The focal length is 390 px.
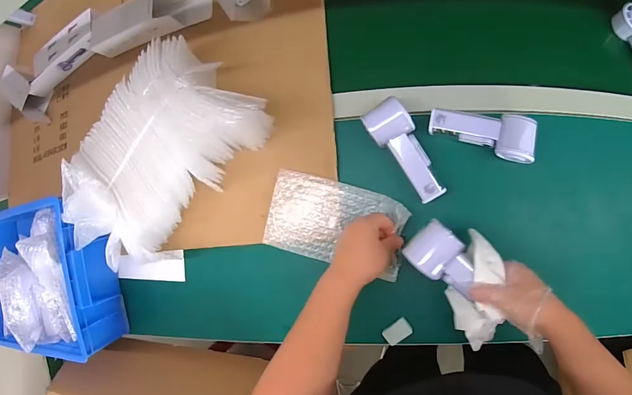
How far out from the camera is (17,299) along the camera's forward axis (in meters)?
0.542

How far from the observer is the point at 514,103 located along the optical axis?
50.8cm

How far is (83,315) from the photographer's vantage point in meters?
0.575

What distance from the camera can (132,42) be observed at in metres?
0.658

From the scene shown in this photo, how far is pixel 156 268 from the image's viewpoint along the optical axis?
0.673 metres

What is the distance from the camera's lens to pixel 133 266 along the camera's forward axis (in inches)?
27.39

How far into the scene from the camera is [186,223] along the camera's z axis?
25.61 inches

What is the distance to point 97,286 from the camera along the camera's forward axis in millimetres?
616

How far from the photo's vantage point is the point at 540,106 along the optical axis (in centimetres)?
50.0
